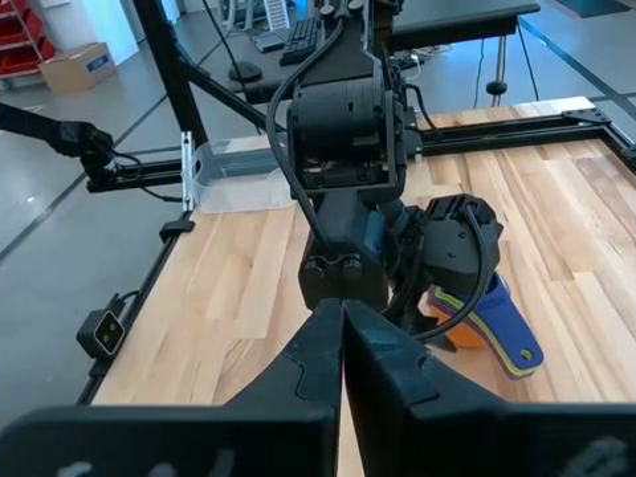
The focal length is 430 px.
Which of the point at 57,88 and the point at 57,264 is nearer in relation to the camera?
the point at 57,264

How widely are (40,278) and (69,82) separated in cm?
358.6

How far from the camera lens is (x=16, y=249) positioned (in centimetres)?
245.1

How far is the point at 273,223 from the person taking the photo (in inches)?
28.12

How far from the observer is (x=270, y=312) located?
0.56m

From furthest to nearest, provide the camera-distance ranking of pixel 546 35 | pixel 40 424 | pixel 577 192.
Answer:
pixel 546 35 → pixel 577 192 → pixel 40 424

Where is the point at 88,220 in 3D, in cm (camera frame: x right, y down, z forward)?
(-141.5, -11.0, 258.8)

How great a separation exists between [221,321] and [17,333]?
1.83 m

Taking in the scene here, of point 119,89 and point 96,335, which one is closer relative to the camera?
point 96,335

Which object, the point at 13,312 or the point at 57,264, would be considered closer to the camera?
the point at 13,312

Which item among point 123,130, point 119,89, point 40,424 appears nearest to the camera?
point 40,424

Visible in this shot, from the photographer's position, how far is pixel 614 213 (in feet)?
1.99

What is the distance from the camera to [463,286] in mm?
341

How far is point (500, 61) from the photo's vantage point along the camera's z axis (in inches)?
58.02

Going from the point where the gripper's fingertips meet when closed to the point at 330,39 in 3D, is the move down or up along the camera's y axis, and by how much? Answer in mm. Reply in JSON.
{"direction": "up", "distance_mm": 173}

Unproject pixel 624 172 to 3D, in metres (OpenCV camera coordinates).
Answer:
(0.474, -0.101, 0.676)

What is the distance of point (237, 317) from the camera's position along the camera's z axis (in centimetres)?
55.5

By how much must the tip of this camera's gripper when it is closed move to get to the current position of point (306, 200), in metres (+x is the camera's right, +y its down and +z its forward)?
(-0.014, -0.044, 0.176)

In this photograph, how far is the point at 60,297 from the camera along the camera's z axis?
202.8 centimetres

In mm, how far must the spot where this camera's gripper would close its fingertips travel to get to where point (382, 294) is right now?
179

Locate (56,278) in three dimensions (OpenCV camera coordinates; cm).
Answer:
(-134.7, 20.8, 215.2)

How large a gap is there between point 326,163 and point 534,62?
4.07 metres

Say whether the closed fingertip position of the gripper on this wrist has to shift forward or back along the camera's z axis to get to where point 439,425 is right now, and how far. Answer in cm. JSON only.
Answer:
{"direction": "back", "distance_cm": 5.8}

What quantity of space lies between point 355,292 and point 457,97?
310.3 cm

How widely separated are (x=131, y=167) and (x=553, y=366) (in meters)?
0.86

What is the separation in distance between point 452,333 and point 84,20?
6.00 metres

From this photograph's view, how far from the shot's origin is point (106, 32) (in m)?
5.20
